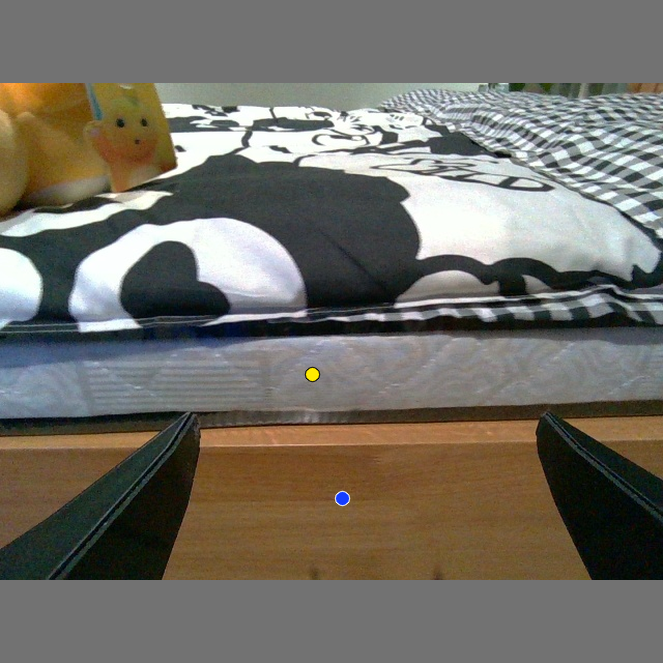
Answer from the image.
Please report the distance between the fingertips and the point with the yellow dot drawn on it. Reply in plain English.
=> The distance from the fingertips to the point with the yellow dot drawn on it is 142 millimetres.
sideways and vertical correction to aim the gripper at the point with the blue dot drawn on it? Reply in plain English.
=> The gripper is lined up with the point with the blue dot drawn on it once it moves 1 millimetre left and 156 millimetres down.
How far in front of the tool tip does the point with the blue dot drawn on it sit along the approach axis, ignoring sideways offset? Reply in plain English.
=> The fingertips would draw even with the point with the blue dot drawn on it after a forward move of 102 millimetres.
